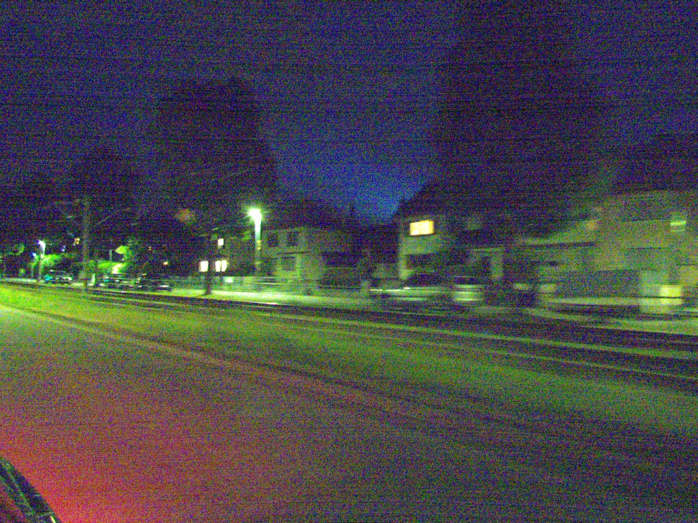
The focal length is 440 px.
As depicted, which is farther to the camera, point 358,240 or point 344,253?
point 358,240

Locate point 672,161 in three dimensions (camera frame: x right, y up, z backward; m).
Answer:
(18.05, 5.42, -23.95)

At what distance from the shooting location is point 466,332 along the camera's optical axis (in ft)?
34.4

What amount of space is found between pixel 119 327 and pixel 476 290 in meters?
11.8

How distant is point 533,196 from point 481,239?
1571 cm

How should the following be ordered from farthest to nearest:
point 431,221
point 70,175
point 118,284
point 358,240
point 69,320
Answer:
point 358,240, point 70,175, point 118,284, point 431,221, point 69,320

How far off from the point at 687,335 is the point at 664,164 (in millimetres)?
19210

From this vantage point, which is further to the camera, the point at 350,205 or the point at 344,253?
the point at 350,205

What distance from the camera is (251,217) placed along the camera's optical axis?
2901cm

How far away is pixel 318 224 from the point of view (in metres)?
47.1

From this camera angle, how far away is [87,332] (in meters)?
9.91

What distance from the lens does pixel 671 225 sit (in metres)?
22.9

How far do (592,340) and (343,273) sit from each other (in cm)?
2017

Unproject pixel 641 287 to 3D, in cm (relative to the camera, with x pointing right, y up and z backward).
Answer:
(811, -69, -1195)

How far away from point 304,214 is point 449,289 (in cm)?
3396

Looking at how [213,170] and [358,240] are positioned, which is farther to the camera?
[358,240]

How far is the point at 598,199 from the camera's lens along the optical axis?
13.6m

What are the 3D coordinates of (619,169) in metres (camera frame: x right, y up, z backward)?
(8.32, 2.76, -13.24)

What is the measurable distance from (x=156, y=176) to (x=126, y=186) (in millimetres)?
18096

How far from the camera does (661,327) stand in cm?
1105

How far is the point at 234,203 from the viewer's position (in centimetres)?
2539

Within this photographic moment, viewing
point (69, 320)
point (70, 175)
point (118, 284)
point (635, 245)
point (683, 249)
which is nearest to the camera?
point (69, 320)

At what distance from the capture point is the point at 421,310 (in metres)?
16.5
